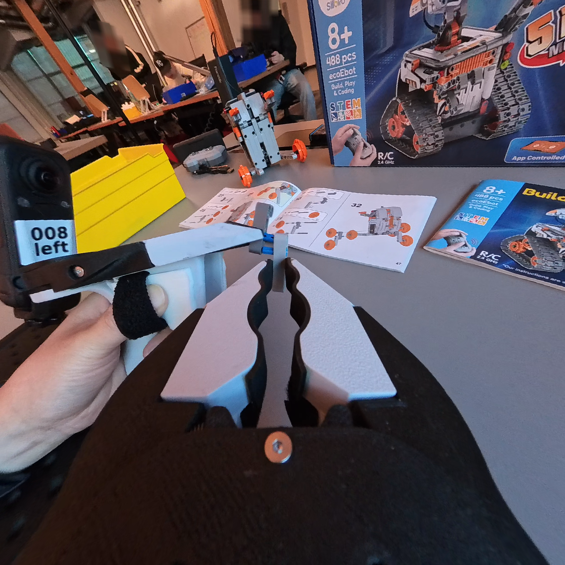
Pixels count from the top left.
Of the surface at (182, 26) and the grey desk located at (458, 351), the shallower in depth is the grey desk located at (458, 351).
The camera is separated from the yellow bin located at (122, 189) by 0.406 metres.
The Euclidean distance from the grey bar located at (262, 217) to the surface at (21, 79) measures 8.111 metres.
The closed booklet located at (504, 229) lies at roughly 0.209 metres from the camera.
